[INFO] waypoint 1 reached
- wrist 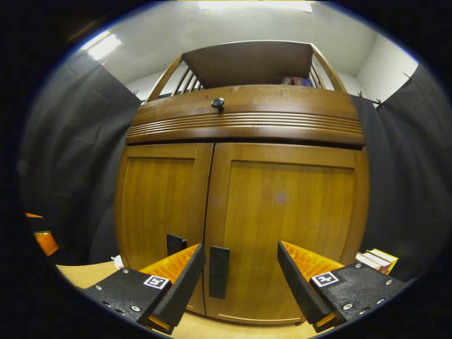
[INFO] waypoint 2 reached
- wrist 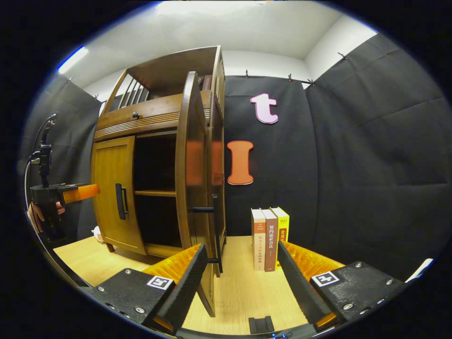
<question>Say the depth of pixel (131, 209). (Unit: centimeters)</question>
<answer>47.2 cm</answer>
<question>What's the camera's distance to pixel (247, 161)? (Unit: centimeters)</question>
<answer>101.3 cm</answer>
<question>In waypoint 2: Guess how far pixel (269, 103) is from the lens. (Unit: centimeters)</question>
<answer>101.6 cm</answer>
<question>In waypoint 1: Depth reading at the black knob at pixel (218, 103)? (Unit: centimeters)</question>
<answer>28.1 cm</answer>
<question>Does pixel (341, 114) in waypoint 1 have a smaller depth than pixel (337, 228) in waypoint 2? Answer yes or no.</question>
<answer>Yes</answer>
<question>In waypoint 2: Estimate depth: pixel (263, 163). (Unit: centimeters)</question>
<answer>99.9 cm</answer>
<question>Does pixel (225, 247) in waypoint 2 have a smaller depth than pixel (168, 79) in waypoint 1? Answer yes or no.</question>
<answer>No</answer>
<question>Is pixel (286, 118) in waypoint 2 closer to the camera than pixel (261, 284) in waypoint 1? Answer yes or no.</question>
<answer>No</answer>
